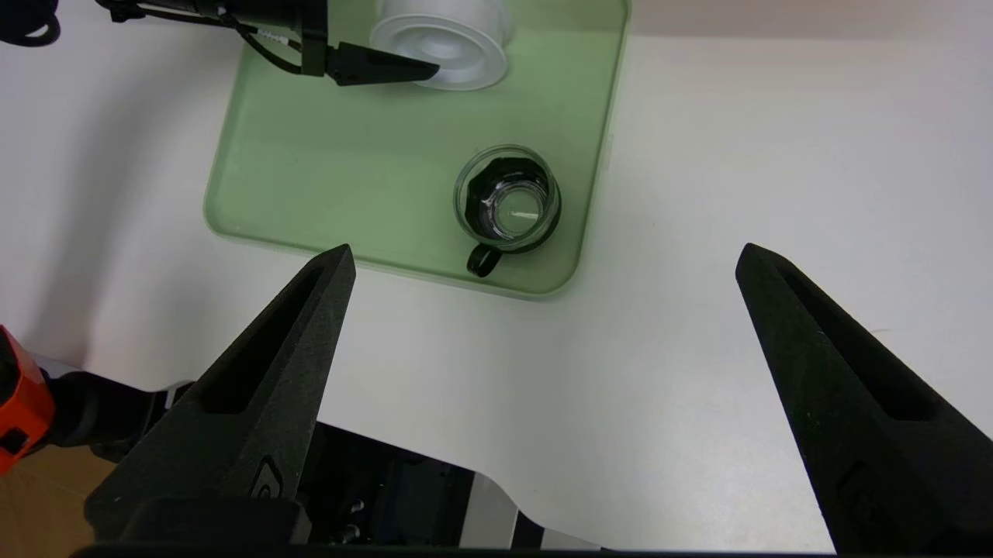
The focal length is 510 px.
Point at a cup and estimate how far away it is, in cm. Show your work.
Position in the image: (508, 198)
Endpoints: (495, 146), (518, 253)
Size in pixels = sqrt((518 - 495)^2 + (253 - 146)^2) = 109 px
Real size: about 8.1 cm
Distance from the camera = focal length * real size / size in pixels = 510 * 8.1 / 109 = 37.9 cm
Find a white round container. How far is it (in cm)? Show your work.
Position in the image: (453, 33)
Endpoints: (370, 45), (504, 45)
Size in pixels = 504 - 370 = 134 px
Real size: about 10.3 cm
Distance from the camera = focal length * real size / size in pixels = 510 * 10.3 / 134 = 39.2 cm
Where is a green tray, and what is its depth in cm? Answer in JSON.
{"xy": [339, 161], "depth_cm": 46.9}
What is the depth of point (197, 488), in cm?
6.6
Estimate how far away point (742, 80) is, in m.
0.378
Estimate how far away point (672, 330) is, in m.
0.368
